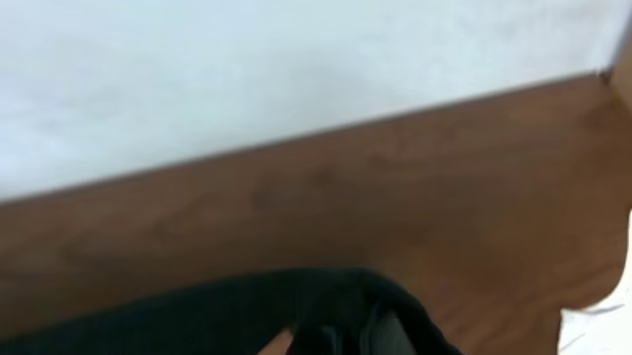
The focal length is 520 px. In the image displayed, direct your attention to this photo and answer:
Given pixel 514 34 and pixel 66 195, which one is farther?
pixel 66 195

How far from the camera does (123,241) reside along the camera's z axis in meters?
0.681

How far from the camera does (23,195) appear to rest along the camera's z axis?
73.6 cm

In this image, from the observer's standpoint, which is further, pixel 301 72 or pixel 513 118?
pixel 513 118

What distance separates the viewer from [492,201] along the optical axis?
0.655 m

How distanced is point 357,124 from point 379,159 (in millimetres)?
74

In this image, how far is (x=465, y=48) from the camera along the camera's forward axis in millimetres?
684

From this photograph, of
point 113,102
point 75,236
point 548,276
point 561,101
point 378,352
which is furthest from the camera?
point 561,101

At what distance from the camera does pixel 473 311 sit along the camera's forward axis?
22.58 inches

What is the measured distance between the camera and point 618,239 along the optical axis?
603 mm

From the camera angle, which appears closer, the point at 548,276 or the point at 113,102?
the point at 548,276

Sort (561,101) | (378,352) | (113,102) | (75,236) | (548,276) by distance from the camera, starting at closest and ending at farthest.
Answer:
1. (378,352)
2. (548,276)
3. (113,102)
4. (75,236)
5. (561,101)

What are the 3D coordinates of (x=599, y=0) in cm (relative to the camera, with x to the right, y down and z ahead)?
(38.6, -24.0, 66.0)

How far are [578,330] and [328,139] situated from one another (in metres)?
0.399

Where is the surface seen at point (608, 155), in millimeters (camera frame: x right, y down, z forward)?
(402, -30, 678)

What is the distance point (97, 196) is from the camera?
730 mm

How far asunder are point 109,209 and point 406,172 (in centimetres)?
40.3

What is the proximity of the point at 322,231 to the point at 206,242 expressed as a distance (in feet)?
0.480

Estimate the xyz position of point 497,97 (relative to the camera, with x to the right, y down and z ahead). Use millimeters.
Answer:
(277, -122, 764)

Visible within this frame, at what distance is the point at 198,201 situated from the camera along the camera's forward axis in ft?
2.315

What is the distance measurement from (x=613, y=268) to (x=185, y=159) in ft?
1.868

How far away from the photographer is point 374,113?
29.55 inches

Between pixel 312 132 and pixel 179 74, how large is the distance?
0.215 m
